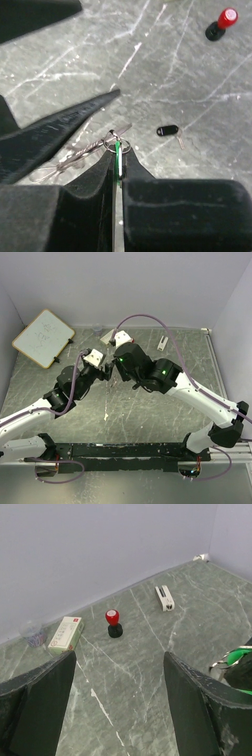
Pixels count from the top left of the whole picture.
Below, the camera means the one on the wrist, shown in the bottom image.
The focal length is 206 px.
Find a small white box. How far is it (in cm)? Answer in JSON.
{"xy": [66, 633], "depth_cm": 54.7}
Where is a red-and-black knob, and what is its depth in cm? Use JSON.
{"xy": [113, 623], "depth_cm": 53.5}
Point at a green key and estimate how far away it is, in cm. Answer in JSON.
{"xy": [238, 656], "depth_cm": 11.6}
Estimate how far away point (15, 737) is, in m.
0.074
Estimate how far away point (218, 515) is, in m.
0.727
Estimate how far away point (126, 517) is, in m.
0.585
